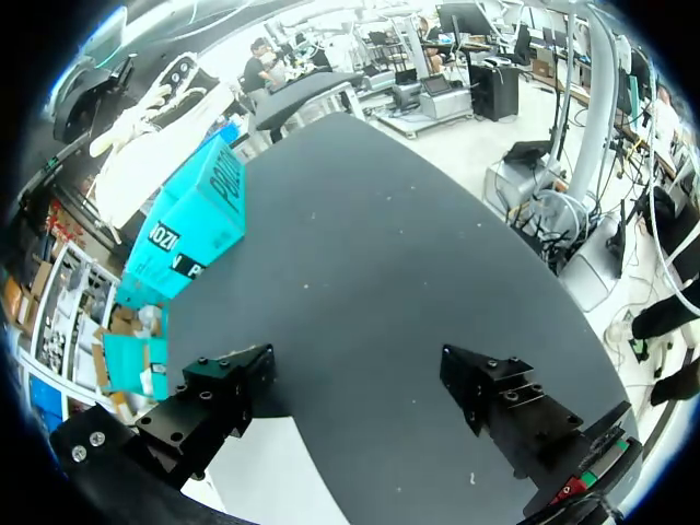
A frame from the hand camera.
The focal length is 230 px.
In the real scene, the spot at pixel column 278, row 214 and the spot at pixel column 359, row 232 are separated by 19 centimeters, point to point.
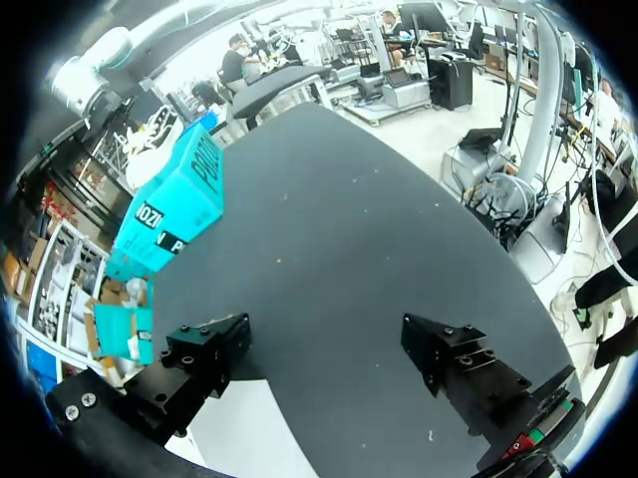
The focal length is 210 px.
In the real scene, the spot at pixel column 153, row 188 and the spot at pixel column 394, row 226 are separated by 78 centimeters, point to point.
